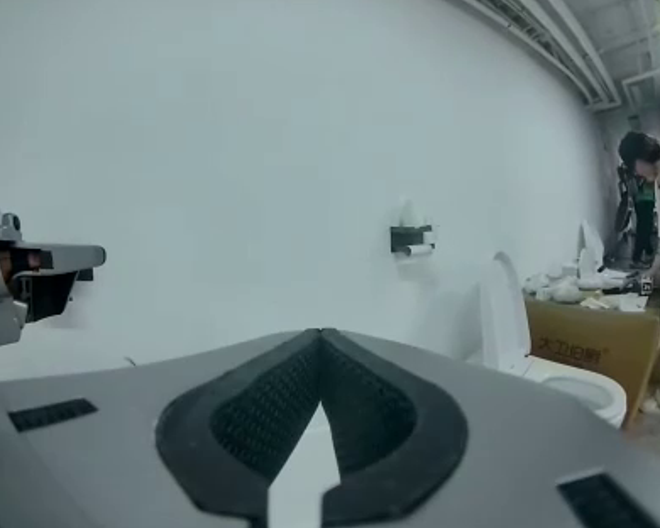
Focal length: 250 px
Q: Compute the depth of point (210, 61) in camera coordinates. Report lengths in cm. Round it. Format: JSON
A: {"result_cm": 59}
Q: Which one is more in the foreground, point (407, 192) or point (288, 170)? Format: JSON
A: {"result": "point (288, 170)"}
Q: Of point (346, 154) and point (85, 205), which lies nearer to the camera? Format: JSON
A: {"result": "point (85, 205)"}
